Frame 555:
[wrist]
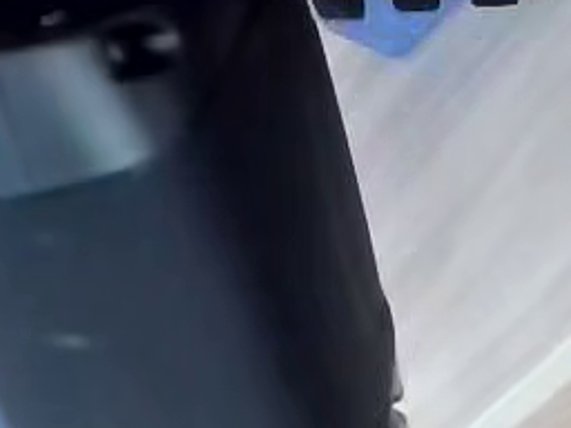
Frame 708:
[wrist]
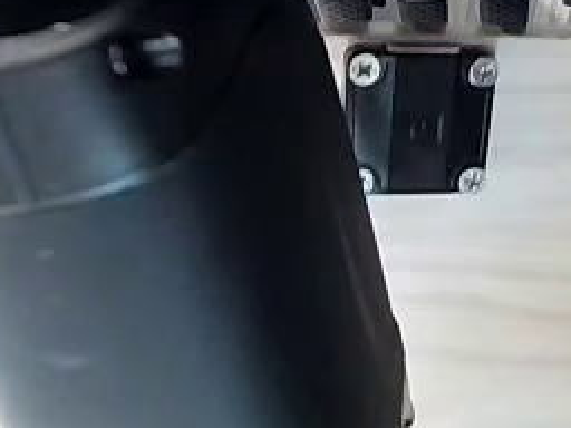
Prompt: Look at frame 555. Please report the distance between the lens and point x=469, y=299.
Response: Around 19.2 cm

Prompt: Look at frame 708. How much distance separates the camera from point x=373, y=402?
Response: Around 7.1 cm

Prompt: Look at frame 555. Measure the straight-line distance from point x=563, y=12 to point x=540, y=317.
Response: Around 8.7 cm

